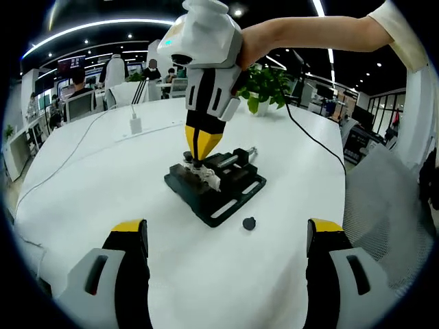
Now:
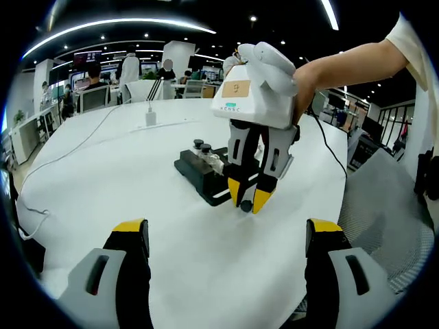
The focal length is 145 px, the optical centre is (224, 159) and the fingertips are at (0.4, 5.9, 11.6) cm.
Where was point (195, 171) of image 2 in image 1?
[190, 189]
